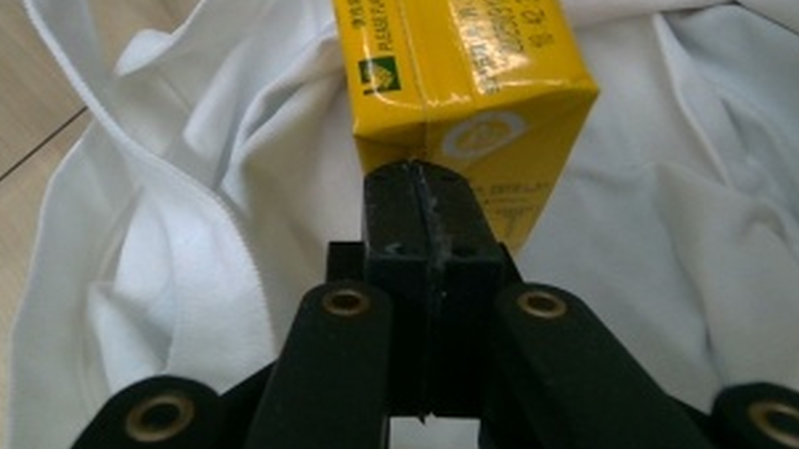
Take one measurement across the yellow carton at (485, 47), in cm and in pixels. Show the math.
Physical size: about 4.1 cm
Edge pixels: (345, 76), (569, 31)
Apparent size = sqrt((569 - 345)^2 + (76 - 31)^2) = 228 px
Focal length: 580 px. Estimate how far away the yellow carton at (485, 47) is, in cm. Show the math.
Distance = focal length * physical size / apparent size = 580 * 4.1 / 228 = 10.4 cm
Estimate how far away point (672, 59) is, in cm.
18.5
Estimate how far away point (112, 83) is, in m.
0.18
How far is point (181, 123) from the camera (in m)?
0.21
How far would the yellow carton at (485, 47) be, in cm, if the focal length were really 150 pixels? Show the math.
Distance = focal length * physical size / apparent size = 150 * 4.1 / 228 = 2.7 cm
